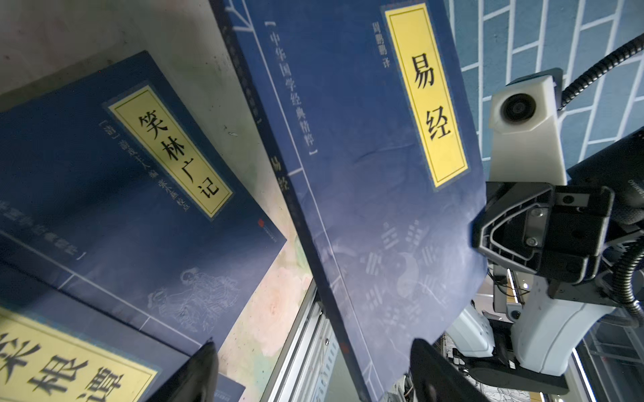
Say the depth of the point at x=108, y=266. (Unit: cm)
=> 13.6cm
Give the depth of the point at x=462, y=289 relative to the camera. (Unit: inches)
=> 6.0in
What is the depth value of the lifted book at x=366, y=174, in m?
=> 0.121m
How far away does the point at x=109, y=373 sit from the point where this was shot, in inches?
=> 5.1in
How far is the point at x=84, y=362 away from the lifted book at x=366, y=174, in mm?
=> 179mm
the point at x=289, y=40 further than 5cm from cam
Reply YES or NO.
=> YES
